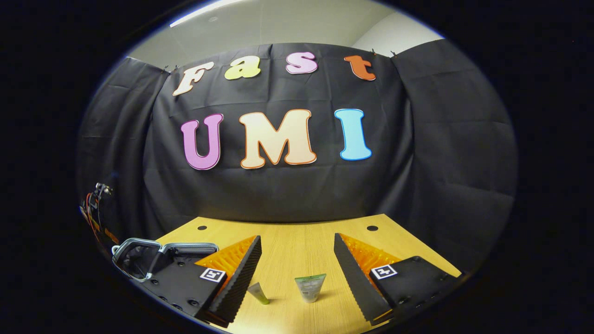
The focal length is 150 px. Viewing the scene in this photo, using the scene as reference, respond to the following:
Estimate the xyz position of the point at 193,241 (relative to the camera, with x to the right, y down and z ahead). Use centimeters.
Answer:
(-47.4, 35.8, 48.5)

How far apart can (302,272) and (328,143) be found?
0.65 meters

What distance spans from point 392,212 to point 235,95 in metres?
1.22

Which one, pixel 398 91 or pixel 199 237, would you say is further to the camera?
pixel 398 91

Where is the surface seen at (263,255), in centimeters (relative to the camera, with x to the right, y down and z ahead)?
(-12.5, 35.6, 47.2)

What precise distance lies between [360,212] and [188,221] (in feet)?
3.48

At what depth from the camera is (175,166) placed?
66.4 cm

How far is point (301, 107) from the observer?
0.71 m

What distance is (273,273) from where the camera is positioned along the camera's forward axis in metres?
0.37

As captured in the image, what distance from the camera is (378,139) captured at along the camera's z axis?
0.72m

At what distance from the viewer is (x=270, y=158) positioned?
2.284 ft

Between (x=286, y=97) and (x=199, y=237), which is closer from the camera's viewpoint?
(x=199, y=237)

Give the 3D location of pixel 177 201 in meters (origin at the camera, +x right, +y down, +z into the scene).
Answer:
(-0.752, 0.205, 0.691)

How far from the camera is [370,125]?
716 mm

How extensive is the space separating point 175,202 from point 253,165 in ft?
2.02

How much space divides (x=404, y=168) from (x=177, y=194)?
1.42m

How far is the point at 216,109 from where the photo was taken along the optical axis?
67.3 cm

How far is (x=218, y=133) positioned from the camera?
64.8 cm

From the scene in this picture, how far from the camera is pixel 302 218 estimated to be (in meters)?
0.74

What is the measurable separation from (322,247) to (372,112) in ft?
2.74
